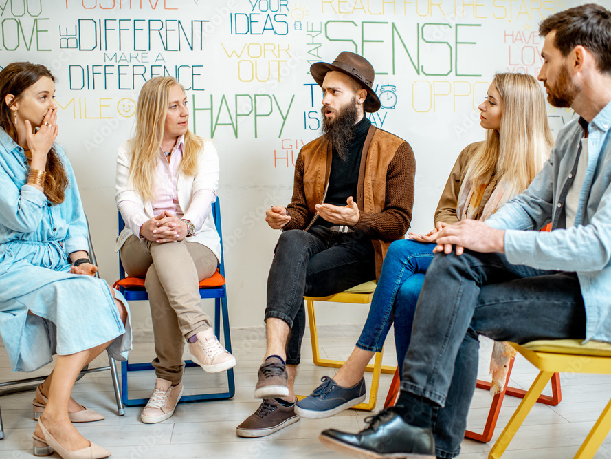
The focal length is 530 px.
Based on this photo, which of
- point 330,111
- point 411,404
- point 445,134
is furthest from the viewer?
point 445,134

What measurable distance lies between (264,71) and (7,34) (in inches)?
56.3

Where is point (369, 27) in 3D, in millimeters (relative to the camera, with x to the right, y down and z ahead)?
(377, -1186, 3133)

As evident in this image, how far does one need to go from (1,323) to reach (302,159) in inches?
60.3

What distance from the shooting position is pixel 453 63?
126 inches

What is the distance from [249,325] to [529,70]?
2.32 metres

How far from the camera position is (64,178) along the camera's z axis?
7.51 ft

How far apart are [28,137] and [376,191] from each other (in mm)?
1518

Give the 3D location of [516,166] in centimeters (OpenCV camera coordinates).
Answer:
(86, -25, 217)

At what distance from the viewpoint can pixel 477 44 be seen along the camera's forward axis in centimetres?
322

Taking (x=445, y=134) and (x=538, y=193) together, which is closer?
(x=538, y=193)

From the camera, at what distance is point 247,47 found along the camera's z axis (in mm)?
3068

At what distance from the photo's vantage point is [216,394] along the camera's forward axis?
7.88 ft

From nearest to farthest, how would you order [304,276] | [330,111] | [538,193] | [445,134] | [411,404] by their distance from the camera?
[411,404], [538,193], [304,276], [330,111], [445,134]

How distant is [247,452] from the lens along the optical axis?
1.92m

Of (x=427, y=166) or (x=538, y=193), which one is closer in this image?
(x=538, y=193)

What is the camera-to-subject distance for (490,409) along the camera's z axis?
2.05m

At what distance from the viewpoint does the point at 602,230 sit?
53.8 inches

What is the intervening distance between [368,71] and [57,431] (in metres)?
2.08

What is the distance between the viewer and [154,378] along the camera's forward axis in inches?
105

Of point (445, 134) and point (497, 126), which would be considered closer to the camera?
point (497, 126)

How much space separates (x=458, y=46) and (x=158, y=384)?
8.29ft

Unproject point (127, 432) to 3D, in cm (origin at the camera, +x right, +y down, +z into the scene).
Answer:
(-70, 79, 208)
